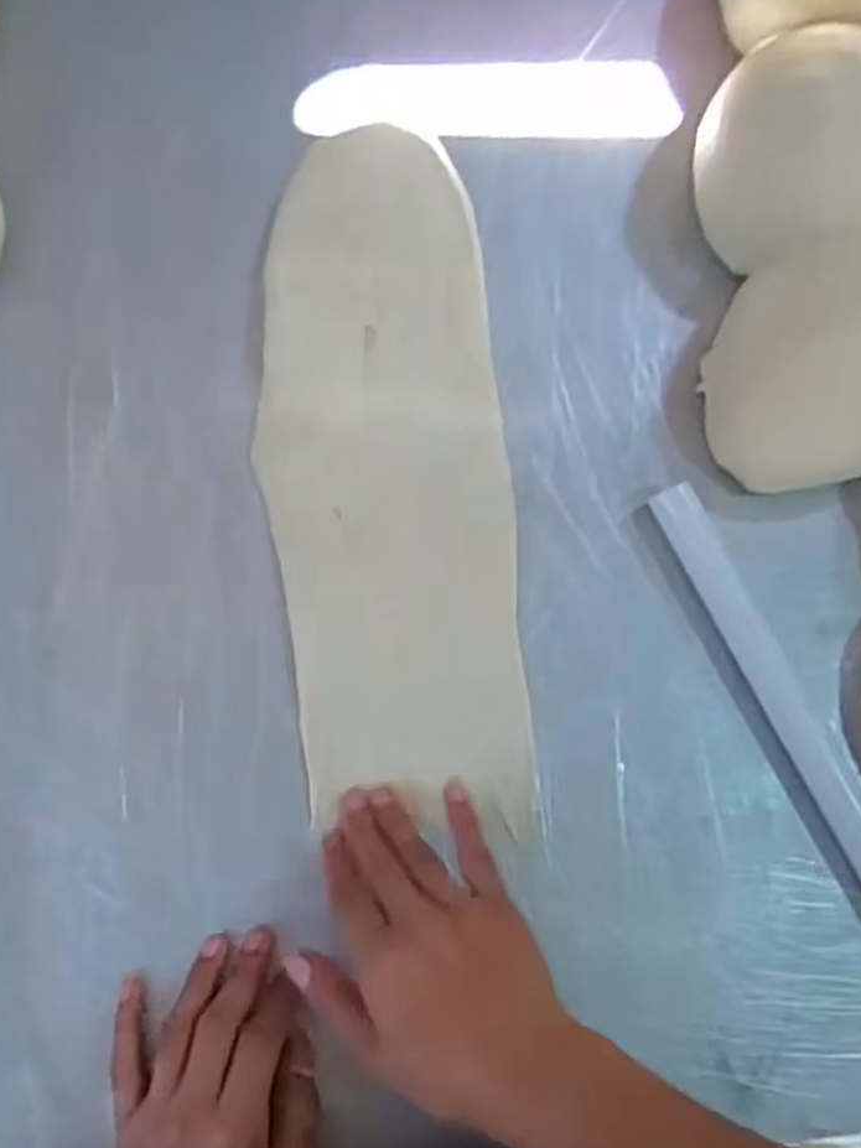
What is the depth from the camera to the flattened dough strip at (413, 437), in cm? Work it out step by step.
Edges: (342, 131), (435, 818)
Physical span parallel to the image plane ~ 34.2 cm
Span in the image = sqrt((435 - 342)**2 + (818 - 131)**2) = 693 px
Focal length ~ 930 px
Depth = focal length * physical span / span in the image = 930 * 34.2 / 693 = 45.9 cm
